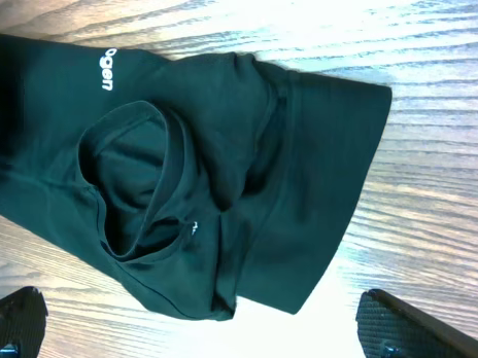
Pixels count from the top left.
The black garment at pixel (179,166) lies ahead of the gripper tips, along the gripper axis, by 13.0 cm.
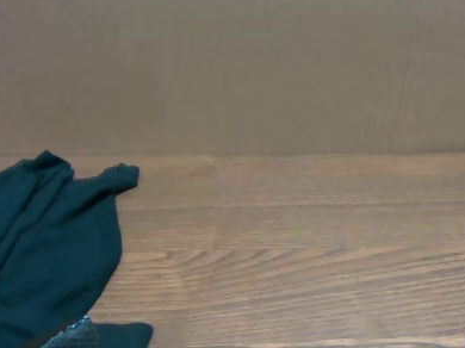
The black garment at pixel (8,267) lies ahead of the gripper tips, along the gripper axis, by 22.2 cm.
